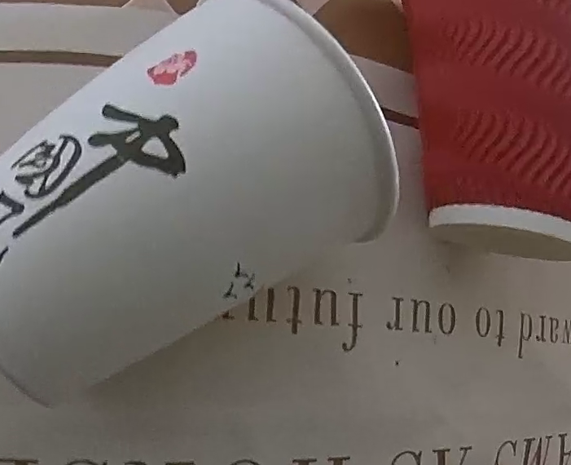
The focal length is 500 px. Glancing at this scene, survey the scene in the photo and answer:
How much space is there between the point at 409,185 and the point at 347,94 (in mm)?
102

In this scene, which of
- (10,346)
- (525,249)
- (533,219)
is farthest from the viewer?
(525,249)

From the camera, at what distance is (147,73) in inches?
3.67

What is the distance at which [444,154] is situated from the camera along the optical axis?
161 millimetres

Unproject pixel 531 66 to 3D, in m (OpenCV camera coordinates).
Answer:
(0.080, -0.055, 0.141)

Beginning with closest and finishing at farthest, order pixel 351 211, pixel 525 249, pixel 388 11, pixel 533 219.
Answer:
pixel 351 211 < pixel 533 219 < pixel 525 249 < pixel 388 11

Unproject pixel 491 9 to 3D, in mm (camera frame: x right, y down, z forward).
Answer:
(71, -75, 145)

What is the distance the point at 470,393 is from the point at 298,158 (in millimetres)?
142

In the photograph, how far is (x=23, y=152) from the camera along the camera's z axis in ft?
0.294

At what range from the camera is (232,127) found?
91 millimetres

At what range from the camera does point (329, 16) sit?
19.2 cm

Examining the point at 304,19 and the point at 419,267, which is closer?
the point at 304,19

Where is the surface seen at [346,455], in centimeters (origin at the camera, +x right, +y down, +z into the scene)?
(2.4, 7.5, 16.2)

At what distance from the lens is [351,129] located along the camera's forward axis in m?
0.097

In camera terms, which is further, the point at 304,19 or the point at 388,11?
the point at 388,11

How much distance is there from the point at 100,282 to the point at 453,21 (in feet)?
0.462

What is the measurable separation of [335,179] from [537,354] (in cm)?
16.9

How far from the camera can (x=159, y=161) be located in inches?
3.43

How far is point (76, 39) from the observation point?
0.149 metres

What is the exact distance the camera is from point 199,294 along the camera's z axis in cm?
9.7

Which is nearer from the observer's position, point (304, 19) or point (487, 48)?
point (304, 19)

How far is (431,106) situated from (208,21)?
0.094 metres

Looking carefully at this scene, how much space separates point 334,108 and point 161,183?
0.036 meters
